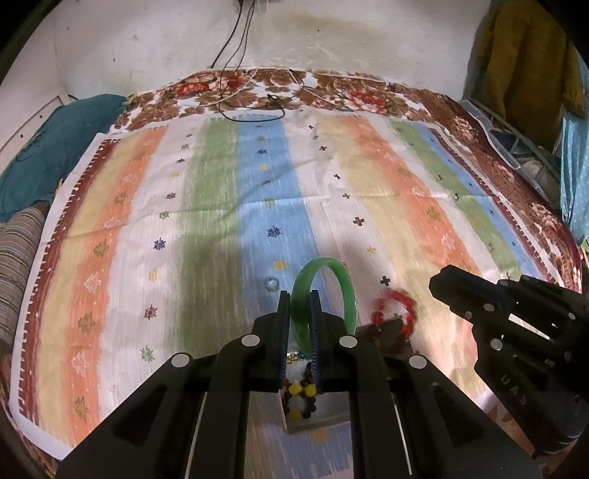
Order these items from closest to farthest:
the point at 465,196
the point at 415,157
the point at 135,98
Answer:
the point at 465,196
the point at 415,157
the point at 135,98

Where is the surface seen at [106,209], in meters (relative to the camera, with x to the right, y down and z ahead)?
(-0.400, -0.070, 0.342)

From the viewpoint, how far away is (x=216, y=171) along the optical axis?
1.402 ft

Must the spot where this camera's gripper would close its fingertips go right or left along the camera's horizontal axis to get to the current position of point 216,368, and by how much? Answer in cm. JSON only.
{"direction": "left", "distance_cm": 2.6}

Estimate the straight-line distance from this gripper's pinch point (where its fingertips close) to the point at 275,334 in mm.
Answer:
47

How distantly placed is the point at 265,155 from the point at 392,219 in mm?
299

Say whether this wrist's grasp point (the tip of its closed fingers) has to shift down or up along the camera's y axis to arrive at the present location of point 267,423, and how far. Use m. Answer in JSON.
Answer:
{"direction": "down", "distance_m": 0.161}

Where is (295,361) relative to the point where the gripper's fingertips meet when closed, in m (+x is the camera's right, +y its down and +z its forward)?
(-0.003, 0.101, 0.106)

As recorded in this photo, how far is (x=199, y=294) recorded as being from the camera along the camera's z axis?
0.274m

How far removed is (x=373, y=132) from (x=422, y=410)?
2.331 ft

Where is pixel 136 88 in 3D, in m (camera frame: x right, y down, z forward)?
(-0.695, -0.661, 0.608)

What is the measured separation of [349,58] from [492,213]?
83.9 centimetres

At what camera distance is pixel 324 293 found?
298 mm

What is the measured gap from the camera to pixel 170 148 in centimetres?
46.8

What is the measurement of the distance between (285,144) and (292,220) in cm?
24.0

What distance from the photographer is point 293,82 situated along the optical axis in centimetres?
71.5

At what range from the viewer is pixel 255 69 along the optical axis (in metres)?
0.708

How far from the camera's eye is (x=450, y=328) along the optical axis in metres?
0.270

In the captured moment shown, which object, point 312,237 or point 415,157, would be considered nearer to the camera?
point 312,237

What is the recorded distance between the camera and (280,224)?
1.187 feet

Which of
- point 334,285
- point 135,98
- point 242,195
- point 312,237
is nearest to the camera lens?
point 334,285

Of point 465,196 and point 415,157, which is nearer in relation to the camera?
point 465,196

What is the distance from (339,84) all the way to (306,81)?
13.4 centimetres

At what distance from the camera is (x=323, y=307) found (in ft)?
0.937

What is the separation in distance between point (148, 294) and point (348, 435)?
31.2 centimetres

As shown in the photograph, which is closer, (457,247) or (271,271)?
(271,271)

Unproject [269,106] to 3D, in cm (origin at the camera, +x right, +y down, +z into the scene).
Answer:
(-9.6, -44.9, 64.3)
